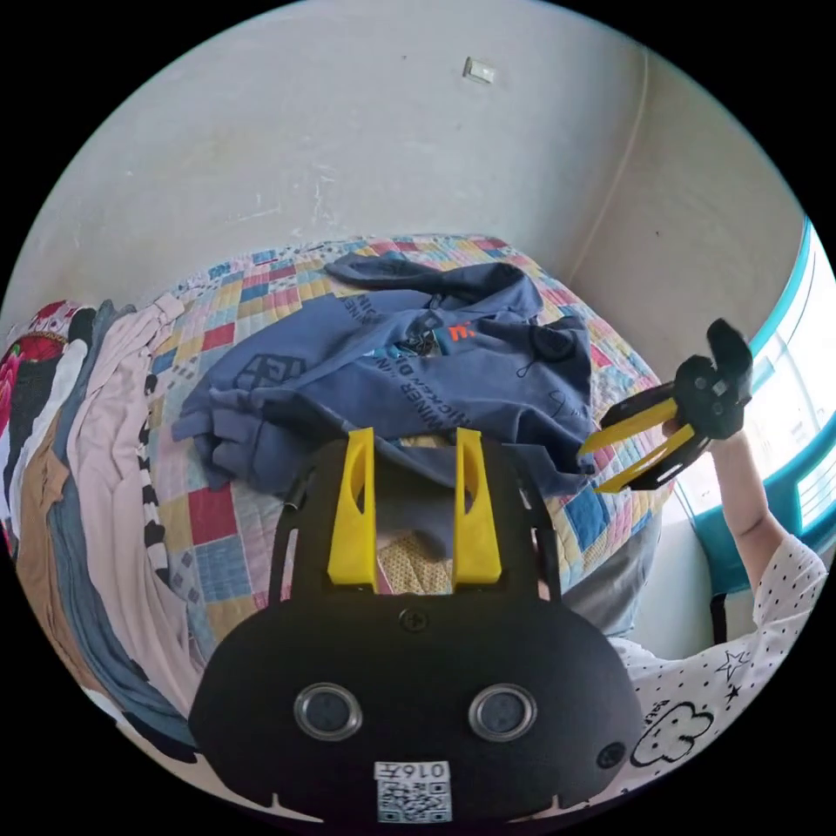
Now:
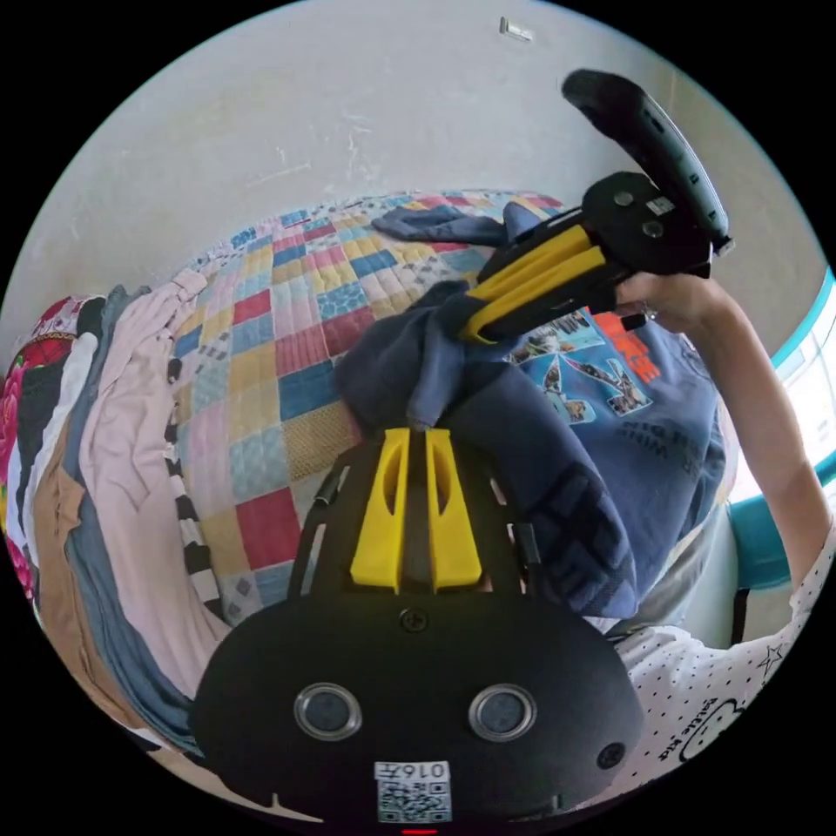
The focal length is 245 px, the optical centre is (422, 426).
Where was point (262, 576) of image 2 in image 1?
[201, 550]
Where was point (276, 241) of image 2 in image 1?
[246, 278]
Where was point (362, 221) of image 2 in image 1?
[319, 265]
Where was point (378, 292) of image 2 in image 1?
hidden
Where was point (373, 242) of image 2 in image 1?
[323, 285]
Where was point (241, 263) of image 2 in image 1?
[214, 295]
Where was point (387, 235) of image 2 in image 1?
[336, 279]
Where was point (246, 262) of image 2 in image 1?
[218, 294]
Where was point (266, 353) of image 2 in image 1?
hidden
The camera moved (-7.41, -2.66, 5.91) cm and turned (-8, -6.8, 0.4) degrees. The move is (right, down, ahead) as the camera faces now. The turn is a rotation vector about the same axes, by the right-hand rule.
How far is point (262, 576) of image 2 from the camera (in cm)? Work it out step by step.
Match in image 1: (201, 550)
Lens distortion: too large to triangulate
Depth ≈ 17.8 cm
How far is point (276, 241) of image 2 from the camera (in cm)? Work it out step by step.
Match in image 1: (246, 278)
Lens distortion: too large to triangulate
Depth ≈ 41.0 cm
